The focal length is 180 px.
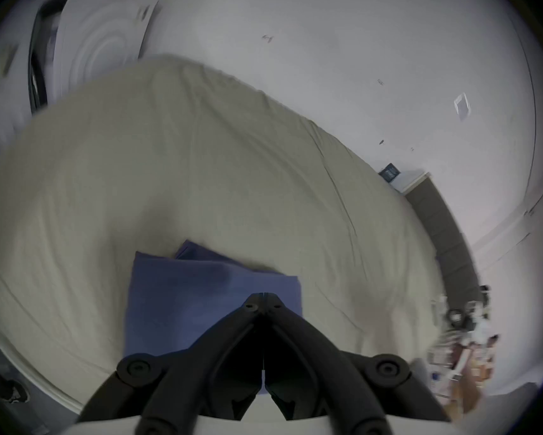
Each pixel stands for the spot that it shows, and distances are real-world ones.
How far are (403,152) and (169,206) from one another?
56.86 inches

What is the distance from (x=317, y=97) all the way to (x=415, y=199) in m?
1.15

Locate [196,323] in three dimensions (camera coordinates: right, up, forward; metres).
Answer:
(-0.080, -0.114, 0.162)

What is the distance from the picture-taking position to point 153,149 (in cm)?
28.4

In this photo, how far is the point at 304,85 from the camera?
0.80 m

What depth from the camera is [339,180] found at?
1.845ft

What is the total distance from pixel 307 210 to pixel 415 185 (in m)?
1.47

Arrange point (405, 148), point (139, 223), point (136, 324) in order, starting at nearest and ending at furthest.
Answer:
point (136, 324), point (139, 223), point (405, 148)

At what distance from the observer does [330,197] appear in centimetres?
47.1

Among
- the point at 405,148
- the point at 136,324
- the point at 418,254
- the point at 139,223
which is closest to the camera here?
the point at 136,324

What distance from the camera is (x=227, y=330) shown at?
66mm

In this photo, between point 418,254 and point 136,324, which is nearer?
point 136,324

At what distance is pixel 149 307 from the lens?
5.88 inches

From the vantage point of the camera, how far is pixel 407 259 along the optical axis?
21.30 inches

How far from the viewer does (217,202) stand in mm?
294

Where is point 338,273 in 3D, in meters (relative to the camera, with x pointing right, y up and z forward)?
(0.138, -0.113, 0.342)

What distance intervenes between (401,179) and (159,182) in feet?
5.25

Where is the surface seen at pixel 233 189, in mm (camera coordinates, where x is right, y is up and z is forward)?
(-71, 52, 326)

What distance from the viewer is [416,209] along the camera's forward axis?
1.03 metres

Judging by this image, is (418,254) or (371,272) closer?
(371,272)

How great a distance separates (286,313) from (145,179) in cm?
29.4

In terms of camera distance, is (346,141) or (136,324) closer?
(136,324)

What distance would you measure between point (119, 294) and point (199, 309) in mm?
108
